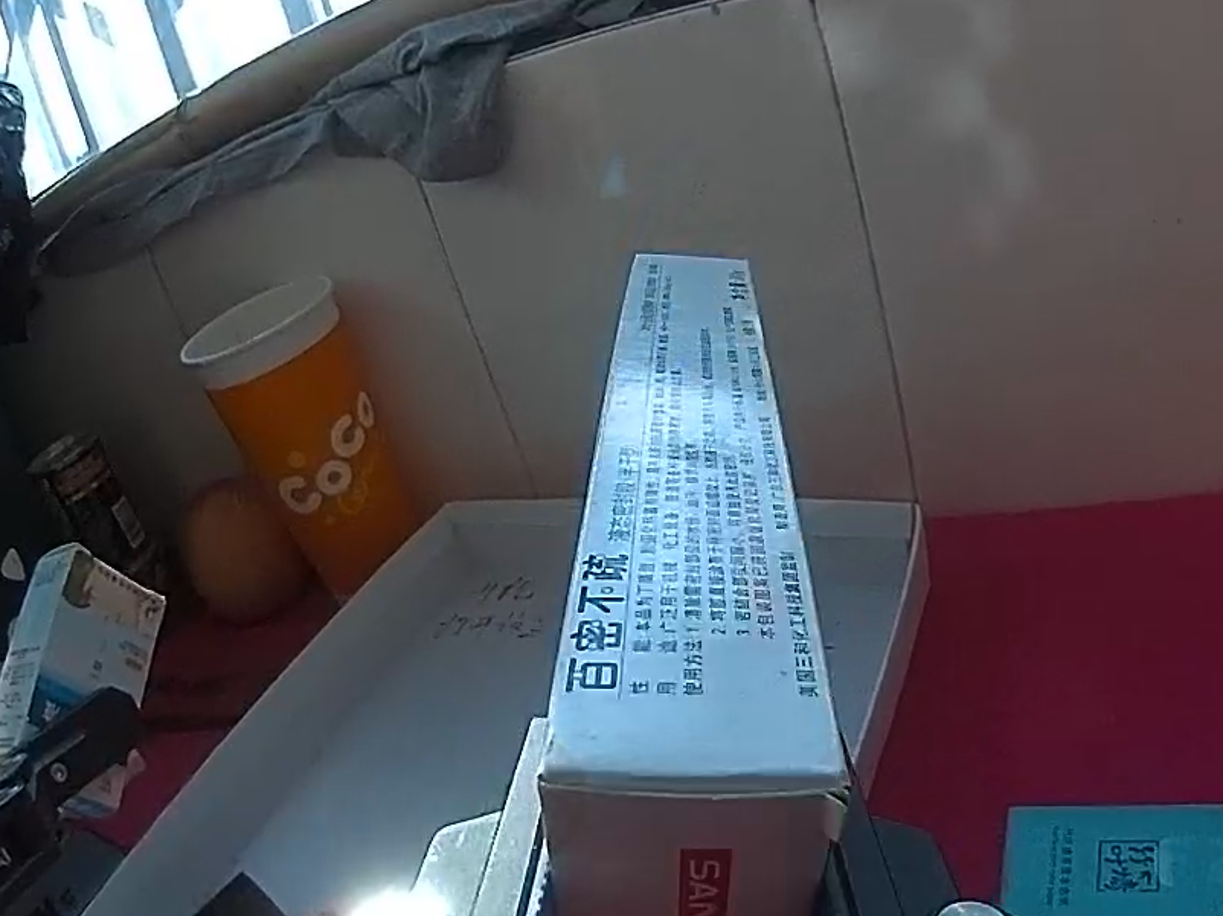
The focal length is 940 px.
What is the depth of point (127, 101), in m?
0.640
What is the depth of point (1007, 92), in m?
0.328
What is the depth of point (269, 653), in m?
0.481
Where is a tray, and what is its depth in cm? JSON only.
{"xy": [397, 726], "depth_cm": 40.6}
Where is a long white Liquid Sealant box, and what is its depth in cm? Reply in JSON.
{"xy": [693, 773], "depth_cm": 8.2}
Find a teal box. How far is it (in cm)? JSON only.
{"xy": [1150, 890], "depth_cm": 21.7}
